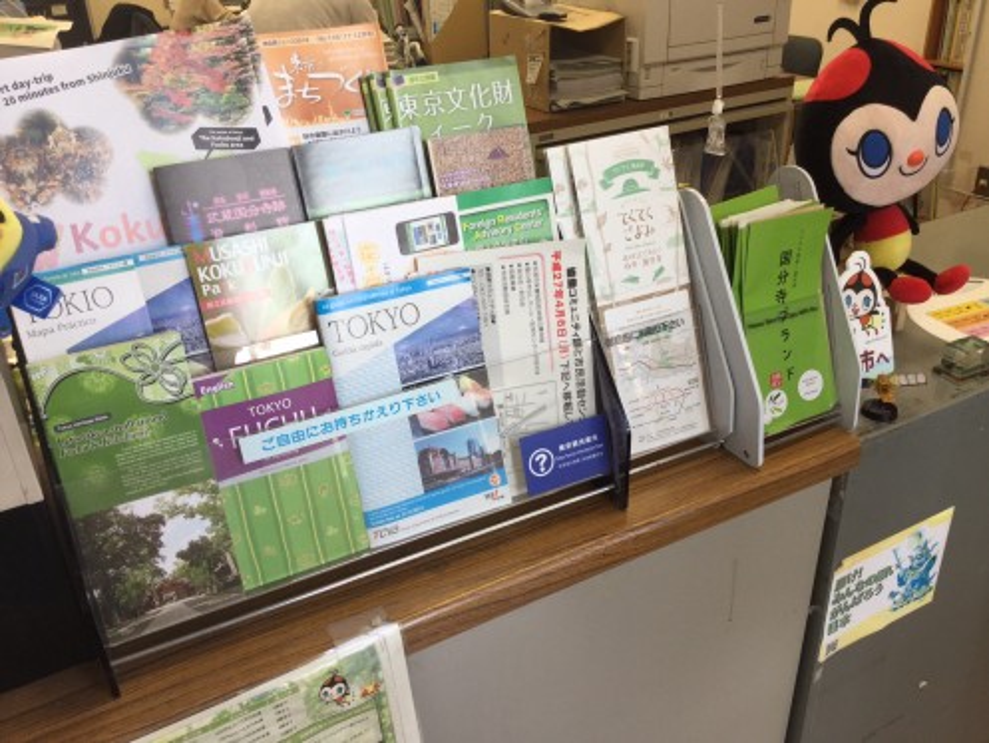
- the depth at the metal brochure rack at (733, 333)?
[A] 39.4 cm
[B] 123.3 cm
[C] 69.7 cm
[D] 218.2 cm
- [B]
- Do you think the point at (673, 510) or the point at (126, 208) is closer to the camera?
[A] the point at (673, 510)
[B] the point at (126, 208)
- [B]
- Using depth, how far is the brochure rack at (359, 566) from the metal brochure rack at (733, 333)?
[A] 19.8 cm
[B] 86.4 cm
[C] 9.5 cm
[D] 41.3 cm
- [D]
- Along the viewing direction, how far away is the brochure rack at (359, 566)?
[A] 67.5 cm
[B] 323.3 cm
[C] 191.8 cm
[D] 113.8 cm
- [D]
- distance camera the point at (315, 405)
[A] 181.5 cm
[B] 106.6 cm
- [B]
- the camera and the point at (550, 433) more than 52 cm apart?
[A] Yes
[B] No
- [A]
